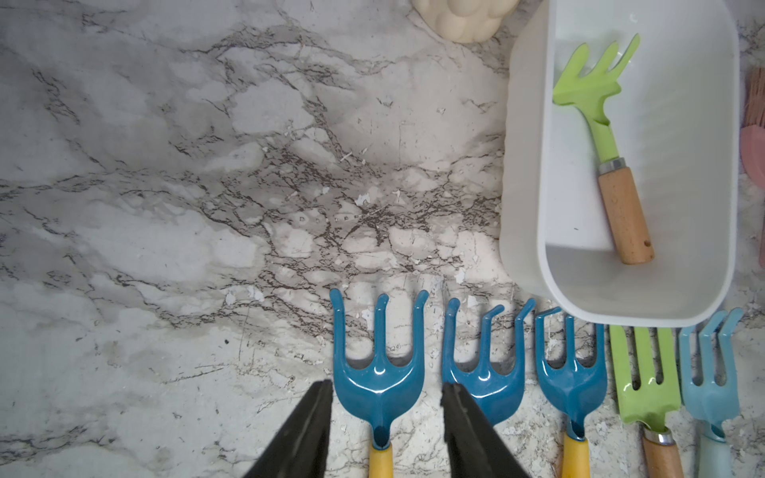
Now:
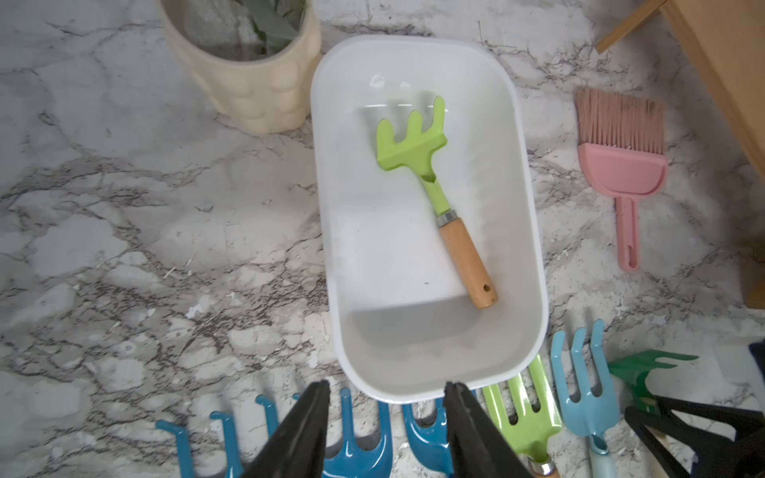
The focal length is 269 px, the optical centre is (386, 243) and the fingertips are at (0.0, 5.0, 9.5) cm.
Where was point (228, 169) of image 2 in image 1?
[411, 69]
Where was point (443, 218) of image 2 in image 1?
[609, 165]
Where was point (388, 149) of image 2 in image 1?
[568, 83]
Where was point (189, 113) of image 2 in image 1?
[384, 4]
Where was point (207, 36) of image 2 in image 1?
out of view
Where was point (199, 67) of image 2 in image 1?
out of view
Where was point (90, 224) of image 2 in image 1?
[284, 91]
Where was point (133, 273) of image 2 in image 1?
[315, 148]
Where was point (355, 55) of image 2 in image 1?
out of view
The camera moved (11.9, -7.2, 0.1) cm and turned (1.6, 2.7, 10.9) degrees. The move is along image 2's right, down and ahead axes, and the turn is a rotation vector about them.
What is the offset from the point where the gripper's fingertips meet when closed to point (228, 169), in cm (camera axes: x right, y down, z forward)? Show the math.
Same point in image 1: (411, 69)
Lens distortion: small
Corrected for the turn = (411, 69) rotated by (-1.6, -2.7, -10.9) degrees = (366, 79)
Disparity in x = 366 - 228 = 138 px
Pixels from centre = 366 - 386 = -20 px
Depth = (focal length · move right - pixels from centre · move ahead) / disparity = (269 · 11.9 - (-20) · 0.1) / 138 = (3201.1 - (-2)) / 138 = 3203.1 / 138 = 23.2 cm
Right of the camera ≈ -13.7 cm
Down from the camera ≈ -6.0 cm
Offset = (right, down, depth) - fingertips = (-13.7, -6.0, 23.2) - (0.0, 5.0, 9.5) = (-13.7, -11.0, 13.7) cm
If I closed now, would that point be between the fingertips? no
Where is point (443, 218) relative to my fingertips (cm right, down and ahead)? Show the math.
Same point in image 1: (609, 165)
Lens distortion: small
Corrected for the turn = (609, 165) rotated by (-1.6, -2.7, -10.9) degrees = (570, 138)
Disparity in x = 570 - 443 = 127 px
Pixels from centre = 570 - 386 = 184 px
Depth = (focal length · move right - pixels from centre · move ahead) / disparity = (269 · 11.9 - 184 · 0.1) / 127 = (3201.1 - 18.4) / 127 = 3182.7 / 127 = 25.1 cm
Right of the camera = (x - centre x) · depth / focal length = (443 - 386) · 25.1 / 269 = 5.3 cm
Down from the camera = (y - centre y) · depth / focal length = (218 - 243) · 25.1 / 269 = -2.3 cm
Offset = (right, down, depth) - fingertips = (5.3, -2.3, 25.1) - (0.0, 5.0, 9.5) = (5.3, -7.3, 15.6) cm
If I closed now, would that point be between the fingertips? no
